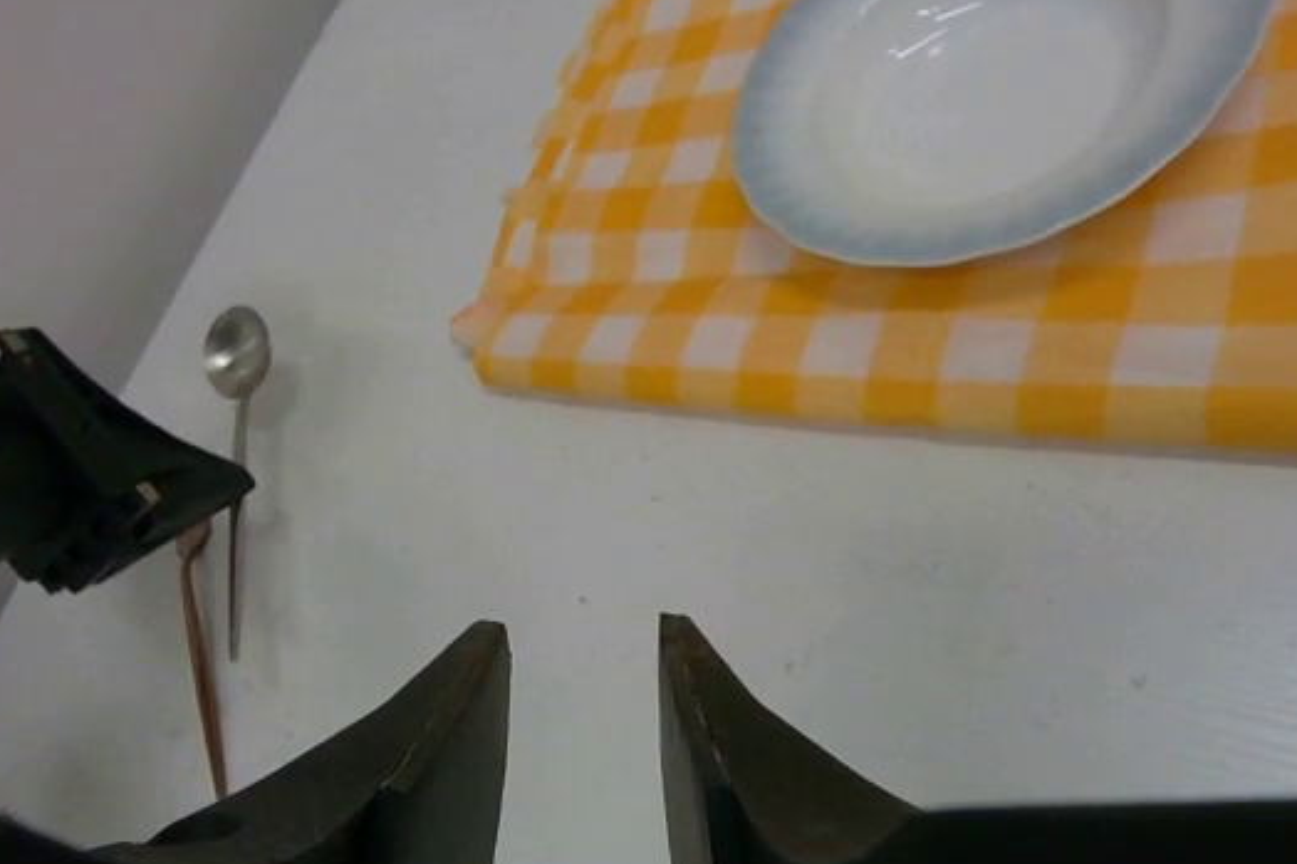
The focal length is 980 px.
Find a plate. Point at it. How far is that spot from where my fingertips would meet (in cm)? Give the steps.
Where the fingertips would meet: pixel (582, 639), depth ≈ 14.9 cm
Plate: pixel (983, 77), depth ≈ 36.2 cm
Forward = object depth − fingertip depth = 36.2 − 14.9 = 21.3 cm
Right of the fingertips ≈ 14.2 cm
Down from the fingertips ≈ -18.1 cm
Total distance = √(forward² + right² + down²) = √(21.3² + 14.2² + (-18.1)²) = 31.4 cm
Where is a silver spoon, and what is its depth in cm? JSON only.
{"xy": [241, 337], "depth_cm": 53.4}
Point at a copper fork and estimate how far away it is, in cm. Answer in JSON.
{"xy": [196, 627], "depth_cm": 51.4}
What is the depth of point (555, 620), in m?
0.39
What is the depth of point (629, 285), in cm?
42.6
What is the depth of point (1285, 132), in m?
0.29
